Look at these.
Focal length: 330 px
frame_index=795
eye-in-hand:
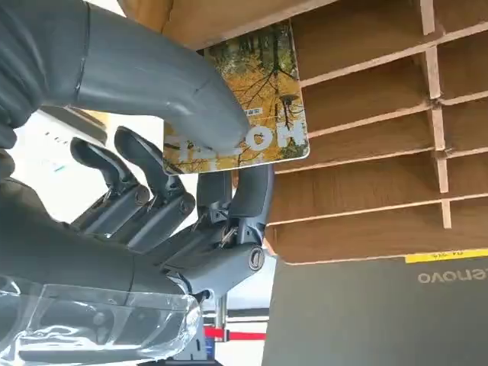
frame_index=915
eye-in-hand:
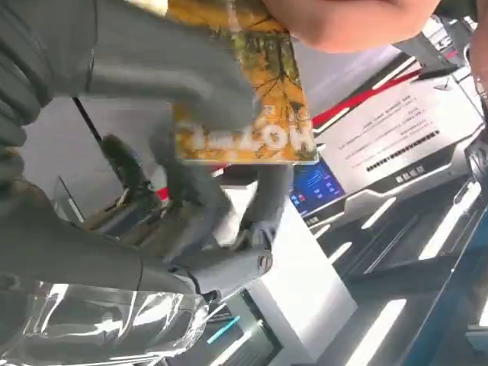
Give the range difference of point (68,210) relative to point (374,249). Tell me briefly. Depth difference is -2177mm.
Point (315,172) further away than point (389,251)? Yes
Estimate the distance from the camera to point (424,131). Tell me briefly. Approximately 6427mm.
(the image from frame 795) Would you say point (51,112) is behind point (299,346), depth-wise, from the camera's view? No
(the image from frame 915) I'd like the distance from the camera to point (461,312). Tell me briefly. The depth is 2776mm.
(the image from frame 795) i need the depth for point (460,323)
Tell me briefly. The camera is 274mm from point (460,323).
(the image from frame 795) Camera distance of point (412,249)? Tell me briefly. Somewhere near 188mm.
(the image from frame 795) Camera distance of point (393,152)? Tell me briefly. 162mm.
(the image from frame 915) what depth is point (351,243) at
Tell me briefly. 5966mm or so.
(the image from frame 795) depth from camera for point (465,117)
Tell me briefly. Roughly 154mm.
